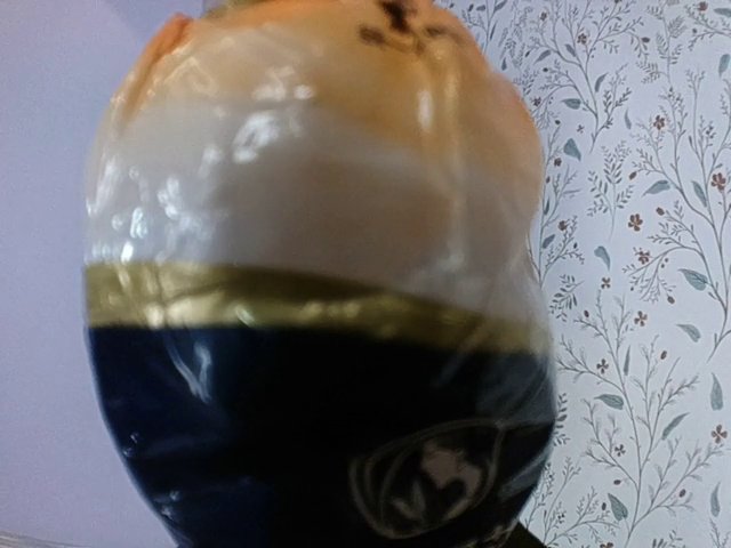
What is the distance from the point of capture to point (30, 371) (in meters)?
0.44

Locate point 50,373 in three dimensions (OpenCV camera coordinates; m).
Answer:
(-0.486, 0.164, 0.459)

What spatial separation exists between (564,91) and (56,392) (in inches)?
32.98

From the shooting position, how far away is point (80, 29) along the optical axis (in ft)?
1.55

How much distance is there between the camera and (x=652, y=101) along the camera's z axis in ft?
0.96

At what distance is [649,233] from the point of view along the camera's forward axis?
29.8 cm

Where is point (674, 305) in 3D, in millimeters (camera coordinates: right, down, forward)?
(277, 32, 268)

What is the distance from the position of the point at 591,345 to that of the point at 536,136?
0.26 m

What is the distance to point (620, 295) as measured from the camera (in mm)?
322

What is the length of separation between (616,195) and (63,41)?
2.811ft

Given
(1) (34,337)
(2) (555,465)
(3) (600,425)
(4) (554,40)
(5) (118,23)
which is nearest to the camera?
(3) (600,425)

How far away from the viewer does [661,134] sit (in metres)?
0.28

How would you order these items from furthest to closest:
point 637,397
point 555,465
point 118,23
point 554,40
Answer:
point 118,23, point 554,40, point 555,465, point 637,397

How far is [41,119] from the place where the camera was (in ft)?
1.50

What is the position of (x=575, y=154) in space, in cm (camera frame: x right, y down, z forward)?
(24.2, -13.0, 38.6)

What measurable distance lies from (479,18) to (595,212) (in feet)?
1.38

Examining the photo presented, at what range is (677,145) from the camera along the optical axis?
26.9 cm

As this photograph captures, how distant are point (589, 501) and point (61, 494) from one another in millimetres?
764

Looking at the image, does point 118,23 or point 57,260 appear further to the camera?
point 118,23

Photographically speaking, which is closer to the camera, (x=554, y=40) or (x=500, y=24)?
(x=554, y=40)

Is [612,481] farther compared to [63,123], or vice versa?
[63,123]

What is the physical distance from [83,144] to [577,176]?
2.297 ft

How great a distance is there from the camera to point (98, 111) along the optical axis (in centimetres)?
50.1
